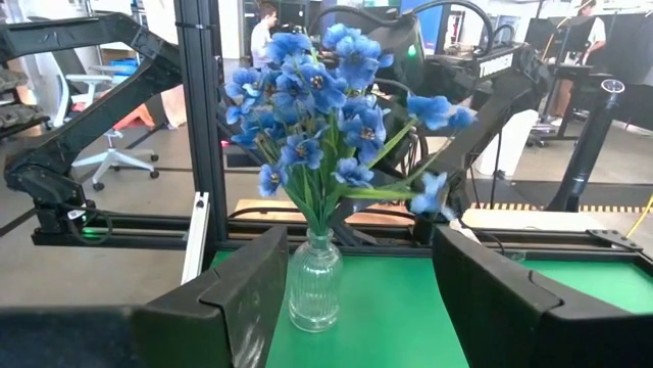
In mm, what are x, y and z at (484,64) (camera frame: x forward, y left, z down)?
(422, -197, -156)

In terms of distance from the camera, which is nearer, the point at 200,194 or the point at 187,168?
the point at 200,194

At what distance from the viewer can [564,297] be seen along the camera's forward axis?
6.2cm

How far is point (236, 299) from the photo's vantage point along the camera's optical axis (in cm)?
6.2

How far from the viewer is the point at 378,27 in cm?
39.0

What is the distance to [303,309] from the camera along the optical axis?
1.294 feet

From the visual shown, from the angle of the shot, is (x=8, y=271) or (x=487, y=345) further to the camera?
(x=8, y=271)

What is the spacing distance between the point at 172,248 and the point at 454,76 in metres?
0.482

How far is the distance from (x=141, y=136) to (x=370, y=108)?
3704 millimetres

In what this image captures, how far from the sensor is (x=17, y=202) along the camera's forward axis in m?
2.152

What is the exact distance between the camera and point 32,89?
3.358 metres

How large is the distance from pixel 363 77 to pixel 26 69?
439.5cm

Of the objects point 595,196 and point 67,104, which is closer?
point 67,104

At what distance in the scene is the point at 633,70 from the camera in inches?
157.11

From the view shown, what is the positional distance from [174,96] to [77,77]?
4.585 feet

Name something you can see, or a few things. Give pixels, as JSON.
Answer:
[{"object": "small clear vase", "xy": [310, 292]}]

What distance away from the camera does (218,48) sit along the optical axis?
417 mm

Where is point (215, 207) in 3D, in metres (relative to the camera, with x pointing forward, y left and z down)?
(0.498, 0.174, 0.031)
